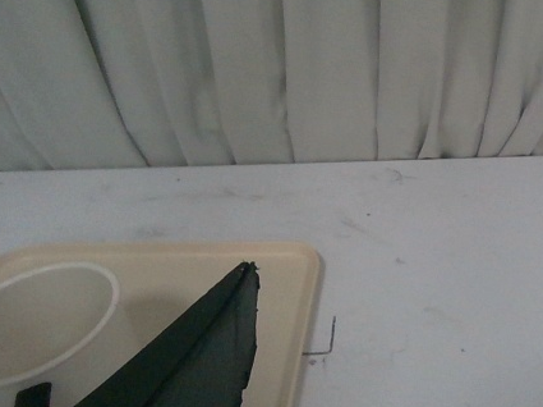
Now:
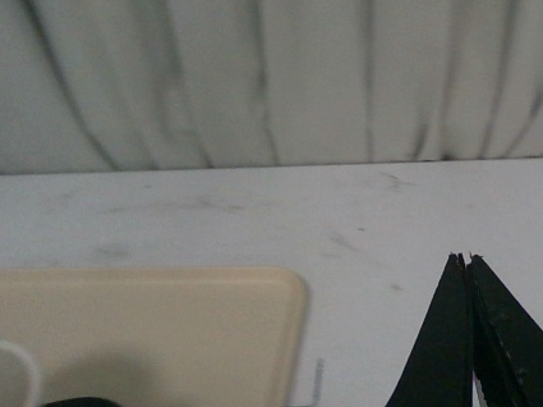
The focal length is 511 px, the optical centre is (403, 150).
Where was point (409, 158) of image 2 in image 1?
[411, 155]
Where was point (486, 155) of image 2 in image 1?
[479, 153]
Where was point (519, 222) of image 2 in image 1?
[508, 209]
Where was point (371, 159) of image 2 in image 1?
[377, 156]
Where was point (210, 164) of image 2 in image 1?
[233, 161]
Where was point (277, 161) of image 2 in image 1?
[294, 159]
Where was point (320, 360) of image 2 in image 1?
[334, 317]
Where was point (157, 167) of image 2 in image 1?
[186, 163]
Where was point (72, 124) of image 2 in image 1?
[115, 123]
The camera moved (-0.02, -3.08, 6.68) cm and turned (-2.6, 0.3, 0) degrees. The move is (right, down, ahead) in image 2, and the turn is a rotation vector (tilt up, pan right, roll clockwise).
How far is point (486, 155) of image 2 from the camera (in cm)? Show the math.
Match in image 1: (479, 153)
Lens distortion: small
Without the rotation = (479, 153) rotated by (2.6, -0.3, 0) degrees = (476, 130)
Disparity in y = 130 − 155 = -25 px
Pixels from centre = 130 − 150 = -20 px
Depth = (focal length × move down − pixels from centre × move ahead) / disparity = (511 × (-3.08) − (-20) × 6.68) / (-25) = (-1573.88 − (-133.6)) / (-25) = -1440.28 / (-25) = 57.6 cm
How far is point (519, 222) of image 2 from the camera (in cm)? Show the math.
Match in image 1: (508, 209)
Lens distortion: small
Without the rotation = (508, 209) rotated by (2.6, -0.3, 0) degrees = (505, 186)
Disparity in y = 186 − 222 = -36 px
Pixels from centre = 186 − 150 = 36 px
Depth = (focal length × move down − pixels from centre × move ahead) / disparity = (511 × (-3.08) − 36 × 6.68) / (-36) = (-1573.88 − 240.48) / (-36) = -1814.36 / (-36) = 50.4 cm
